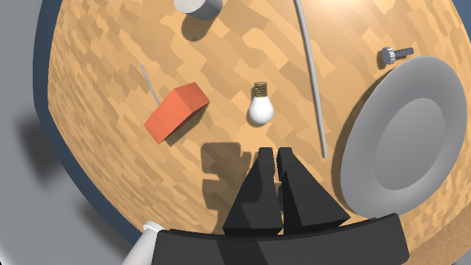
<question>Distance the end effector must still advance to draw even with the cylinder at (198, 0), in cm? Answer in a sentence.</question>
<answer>Moving straight along its axis, the tool tip reaches the level of the cylinder at (198, 0) after 8.8 cm.</answer>
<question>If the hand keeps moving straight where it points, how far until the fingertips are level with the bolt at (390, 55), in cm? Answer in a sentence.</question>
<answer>The fingertips would draw even with the bolt at (390, 55) after a forward move of 5.8 cm.</answer>
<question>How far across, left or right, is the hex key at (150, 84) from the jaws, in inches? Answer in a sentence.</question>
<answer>For the fingers to line up with the hex key at (150, 84), the hand should shift 6.1 in left.</answer>
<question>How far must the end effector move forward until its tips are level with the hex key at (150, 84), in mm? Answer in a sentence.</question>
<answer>The forward distance from the fingertips along the gripper's pointing direction to the hex key at (150, 84) is 115 mm.</answer>
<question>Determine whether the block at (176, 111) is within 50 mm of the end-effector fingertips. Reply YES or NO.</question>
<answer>NO</answer>
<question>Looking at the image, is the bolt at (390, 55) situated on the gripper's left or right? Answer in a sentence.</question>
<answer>The bolt at (390, 55) is positioned to the gripper's right.</answer>
